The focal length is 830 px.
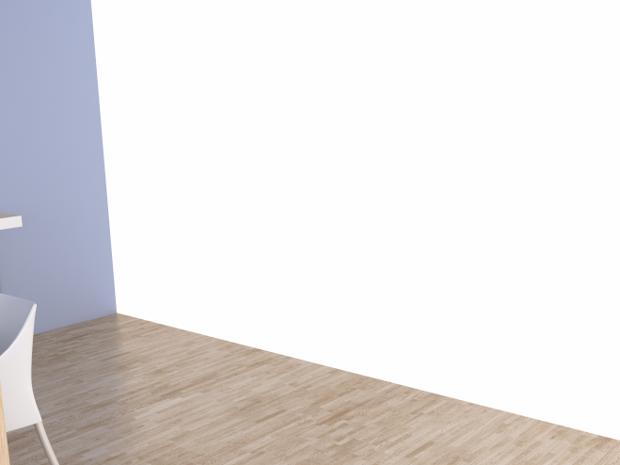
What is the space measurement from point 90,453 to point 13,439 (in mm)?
430

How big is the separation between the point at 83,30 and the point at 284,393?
9.21 feet

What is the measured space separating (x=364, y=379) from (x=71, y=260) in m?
2.30

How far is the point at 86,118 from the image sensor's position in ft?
18.4

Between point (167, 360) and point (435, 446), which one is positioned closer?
point (435, 446)

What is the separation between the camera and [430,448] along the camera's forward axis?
139 inches

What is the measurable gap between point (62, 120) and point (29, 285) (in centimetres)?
107

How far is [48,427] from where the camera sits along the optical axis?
3.92m

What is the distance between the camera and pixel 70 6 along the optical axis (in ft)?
17.9

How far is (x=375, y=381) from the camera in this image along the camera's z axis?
4.36 metres

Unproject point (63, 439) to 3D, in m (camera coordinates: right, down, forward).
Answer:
(-1.10, 0.93, 3.79)

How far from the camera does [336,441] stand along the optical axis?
11.9 ft

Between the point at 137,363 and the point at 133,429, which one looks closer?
the point at 133,429

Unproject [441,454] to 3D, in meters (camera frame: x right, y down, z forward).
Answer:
(0.56, 0.94, 3.46)

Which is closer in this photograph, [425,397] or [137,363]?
[425,397]

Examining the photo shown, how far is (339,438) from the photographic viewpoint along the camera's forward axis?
3667mm

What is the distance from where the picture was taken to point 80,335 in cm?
539

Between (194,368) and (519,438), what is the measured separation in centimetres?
191

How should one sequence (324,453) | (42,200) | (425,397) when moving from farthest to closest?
(42,200)
(425,397)
(324,453)

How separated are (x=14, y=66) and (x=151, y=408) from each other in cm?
238

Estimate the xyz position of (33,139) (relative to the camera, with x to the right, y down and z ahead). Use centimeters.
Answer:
(-171, -57, 534)

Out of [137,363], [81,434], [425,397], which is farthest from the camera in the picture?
[137,363]

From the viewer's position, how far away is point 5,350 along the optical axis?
2940 millimetres
